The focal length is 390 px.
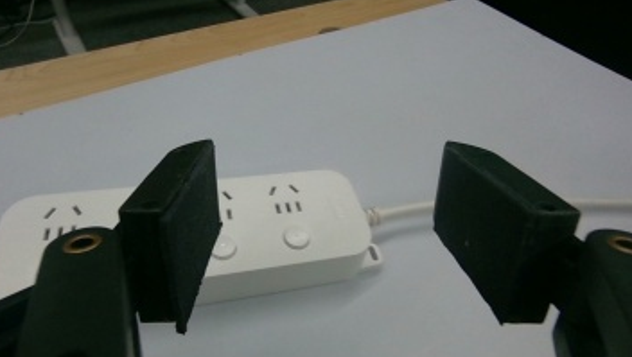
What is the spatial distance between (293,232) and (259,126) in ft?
0.450

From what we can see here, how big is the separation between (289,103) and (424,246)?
17.7cm

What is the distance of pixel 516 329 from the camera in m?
0.241

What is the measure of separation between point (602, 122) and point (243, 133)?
1.220ft

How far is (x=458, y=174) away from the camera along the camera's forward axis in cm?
10.1

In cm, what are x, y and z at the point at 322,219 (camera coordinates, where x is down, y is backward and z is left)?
(2.5, -23.6, -0.4)

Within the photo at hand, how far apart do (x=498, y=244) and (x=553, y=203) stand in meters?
0.014

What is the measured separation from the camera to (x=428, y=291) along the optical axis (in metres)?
0.250

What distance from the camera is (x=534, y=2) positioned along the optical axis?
788 millimetres

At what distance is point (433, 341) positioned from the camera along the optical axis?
0.228 m

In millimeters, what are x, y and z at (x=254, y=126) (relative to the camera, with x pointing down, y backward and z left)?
(-44, -333, 53)

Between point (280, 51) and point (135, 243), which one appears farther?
point (280, 51)

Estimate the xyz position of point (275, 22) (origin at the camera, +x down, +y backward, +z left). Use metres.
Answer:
(-0.201, -0.504, 0.052)

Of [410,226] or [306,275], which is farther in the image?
[410,226]

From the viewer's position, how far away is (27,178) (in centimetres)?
26.1

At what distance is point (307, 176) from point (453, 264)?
11.5cm

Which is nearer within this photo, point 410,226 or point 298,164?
point 410,226

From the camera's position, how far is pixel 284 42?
0.475 m

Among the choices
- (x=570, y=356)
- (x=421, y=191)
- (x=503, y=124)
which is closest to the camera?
(x=570, y=356)

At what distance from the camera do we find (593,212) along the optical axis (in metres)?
0.324

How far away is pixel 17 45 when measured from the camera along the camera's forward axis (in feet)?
5.135

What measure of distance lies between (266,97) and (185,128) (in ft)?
0.272

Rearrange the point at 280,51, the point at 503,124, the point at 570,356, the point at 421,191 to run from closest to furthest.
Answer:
1. the point at 570,356
2. the point at 421,191
3. the point at 503,124
4. the point at 280,51
